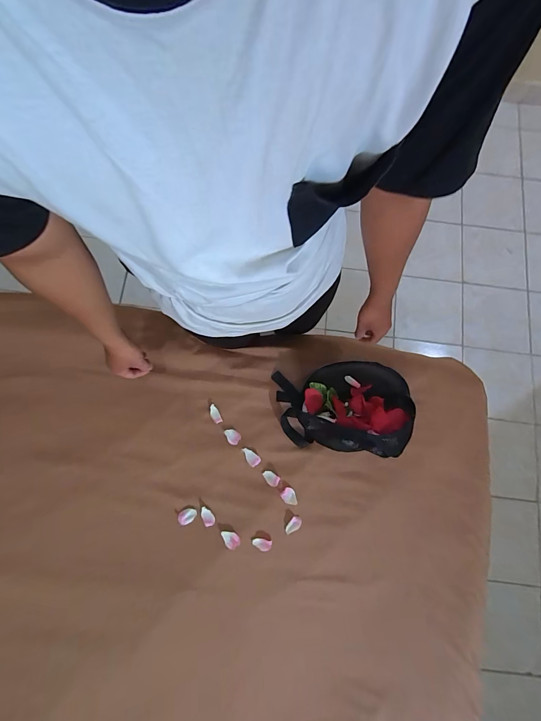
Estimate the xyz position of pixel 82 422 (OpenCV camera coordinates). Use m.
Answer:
(-0.457, 0.152, 0.801)

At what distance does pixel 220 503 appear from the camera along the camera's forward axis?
0.719 meters

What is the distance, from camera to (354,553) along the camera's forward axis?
0.686 meters

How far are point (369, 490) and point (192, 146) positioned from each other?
71.4 cm

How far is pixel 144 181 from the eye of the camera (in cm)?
21.6

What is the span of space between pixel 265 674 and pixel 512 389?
131.3 cm

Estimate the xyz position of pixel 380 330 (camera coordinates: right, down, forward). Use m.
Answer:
(0.228, -0.061, 0.650)

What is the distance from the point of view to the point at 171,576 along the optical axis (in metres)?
0.653

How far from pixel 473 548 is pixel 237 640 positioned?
526 mm

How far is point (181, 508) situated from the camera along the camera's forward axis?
71.2 centimetres

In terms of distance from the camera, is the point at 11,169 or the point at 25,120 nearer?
the point at 25,120

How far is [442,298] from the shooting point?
1.420 metres

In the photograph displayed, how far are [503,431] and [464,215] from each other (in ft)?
3.271

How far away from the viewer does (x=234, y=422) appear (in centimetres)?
75.2

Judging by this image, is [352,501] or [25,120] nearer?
[25,120]

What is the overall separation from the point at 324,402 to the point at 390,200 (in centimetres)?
43.3

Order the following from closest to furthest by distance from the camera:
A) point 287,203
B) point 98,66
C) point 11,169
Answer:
point 98,66 < point 11,169 < point 287,203

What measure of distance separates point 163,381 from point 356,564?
0.585 metres

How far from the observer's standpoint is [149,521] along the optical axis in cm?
67.7

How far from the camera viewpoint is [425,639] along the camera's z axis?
65.2 cm

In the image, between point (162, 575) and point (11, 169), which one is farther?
point (162, 575)

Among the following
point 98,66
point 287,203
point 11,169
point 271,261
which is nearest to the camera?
point 98,66

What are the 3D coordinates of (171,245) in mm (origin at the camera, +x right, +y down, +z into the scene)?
(-83, -98, 274)
